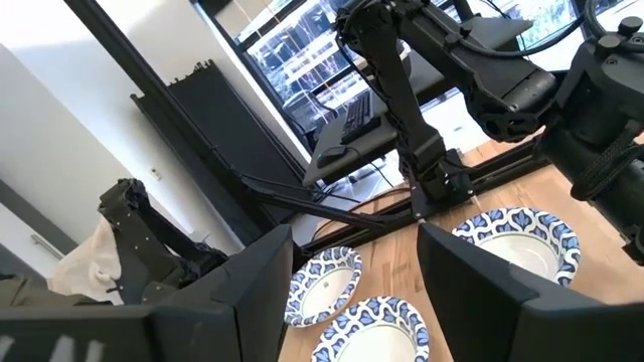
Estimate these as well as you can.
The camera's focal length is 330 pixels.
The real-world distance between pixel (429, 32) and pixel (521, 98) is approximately 13.6 cm.
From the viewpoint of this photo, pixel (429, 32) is 38.4 cm away.
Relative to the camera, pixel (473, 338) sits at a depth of 7.3 cm.
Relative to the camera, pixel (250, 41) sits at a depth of 331.1 cm.
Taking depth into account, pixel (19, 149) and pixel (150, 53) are 136.6 cm apart.
